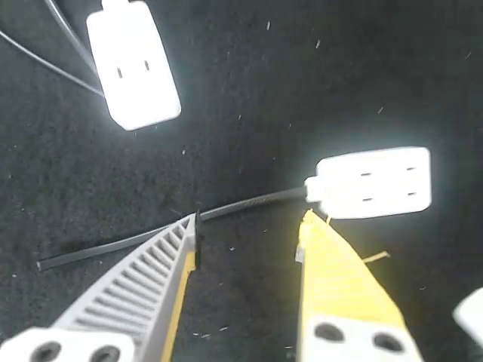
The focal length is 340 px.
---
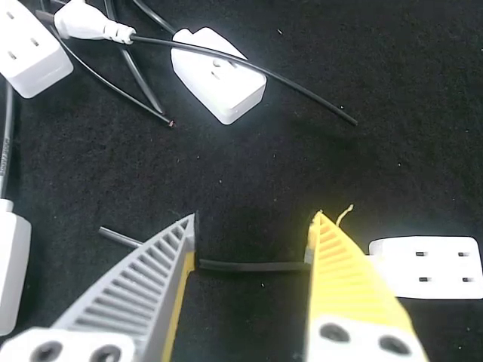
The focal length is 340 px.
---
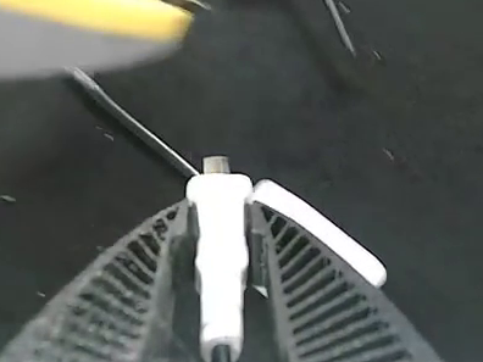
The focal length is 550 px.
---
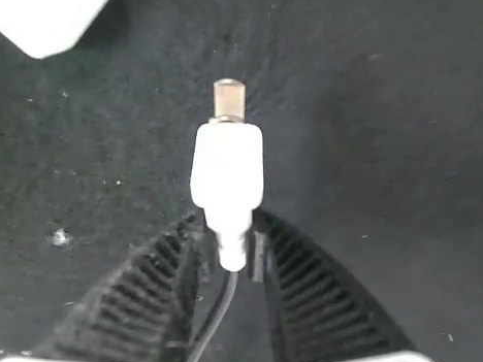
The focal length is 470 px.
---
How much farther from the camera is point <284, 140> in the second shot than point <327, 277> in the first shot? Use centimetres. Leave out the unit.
9.7
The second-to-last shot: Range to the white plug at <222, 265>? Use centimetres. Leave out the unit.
11.7
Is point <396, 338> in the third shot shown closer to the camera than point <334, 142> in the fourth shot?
Yep
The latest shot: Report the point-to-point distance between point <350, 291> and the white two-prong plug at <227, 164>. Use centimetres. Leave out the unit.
4.0
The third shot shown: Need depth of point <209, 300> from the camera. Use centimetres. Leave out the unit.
11.4
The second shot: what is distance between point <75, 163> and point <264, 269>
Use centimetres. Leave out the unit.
10.7
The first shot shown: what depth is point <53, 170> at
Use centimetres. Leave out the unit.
16.7
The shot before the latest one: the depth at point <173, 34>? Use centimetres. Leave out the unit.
14.3
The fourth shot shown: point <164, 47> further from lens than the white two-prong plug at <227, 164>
Yep
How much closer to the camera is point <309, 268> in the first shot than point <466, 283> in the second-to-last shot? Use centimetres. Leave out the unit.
9.2
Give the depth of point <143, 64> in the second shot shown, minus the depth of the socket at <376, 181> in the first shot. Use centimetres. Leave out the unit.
3.2
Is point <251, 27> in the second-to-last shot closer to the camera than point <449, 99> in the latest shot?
Nope
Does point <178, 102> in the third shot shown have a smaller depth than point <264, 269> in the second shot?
Nope
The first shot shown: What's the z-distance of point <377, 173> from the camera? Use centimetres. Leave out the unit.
16.2
